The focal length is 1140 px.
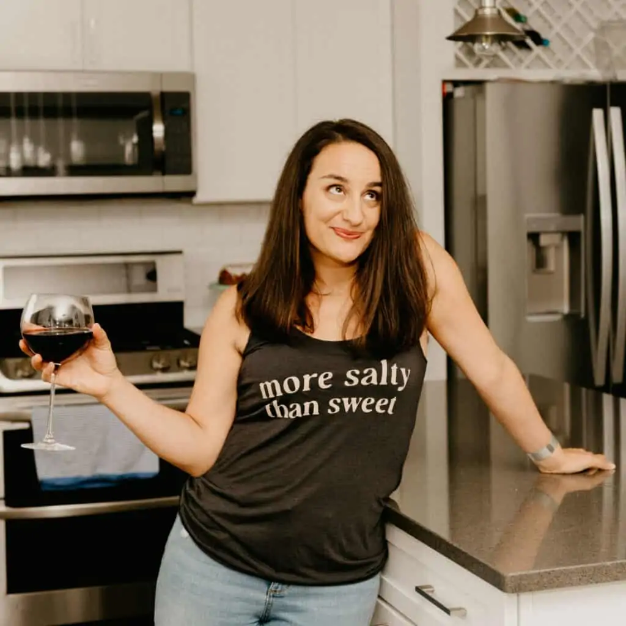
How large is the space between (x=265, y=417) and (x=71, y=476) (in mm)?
1629

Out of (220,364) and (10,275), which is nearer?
(220,364)

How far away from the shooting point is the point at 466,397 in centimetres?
275

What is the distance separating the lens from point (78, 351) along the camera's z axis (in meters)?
1.61

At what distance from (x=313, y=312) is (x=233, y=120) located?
2.20 meters

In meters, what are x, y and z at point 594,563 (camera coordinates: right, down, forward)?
(0.36, 0.32, 1.47)

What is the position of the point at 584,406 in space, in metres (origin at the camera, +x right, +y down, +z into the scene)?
(0.62, 0.21, 2.58)

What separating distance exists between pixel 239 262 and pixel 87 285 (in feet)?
1.91

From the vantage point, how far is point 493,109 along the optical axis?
12.7 feet

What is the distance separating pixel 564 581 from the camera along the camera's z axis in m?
1.45

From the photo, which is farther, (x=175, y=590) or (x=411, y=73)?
(x=411, y=73)

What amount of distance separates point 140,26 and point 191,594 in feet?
8.00

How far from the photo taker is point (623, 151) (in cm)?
399

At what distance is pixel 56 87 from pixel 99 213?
60 centimetres

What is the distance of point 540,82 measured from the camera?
4004 millimetres

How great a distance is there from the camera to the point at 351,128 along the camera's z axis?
1788 millimetres

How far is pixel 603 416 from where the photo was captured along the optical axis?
97.2 inches

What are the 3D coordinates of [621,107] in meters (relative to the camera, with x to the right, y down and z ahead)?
(1.08, -0.72, 4.00)

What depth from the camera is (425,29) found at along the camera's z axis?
4062 mm

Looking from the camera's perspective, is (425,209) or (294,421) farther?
(425,209)

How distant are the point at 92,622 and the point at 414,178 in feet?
6.19
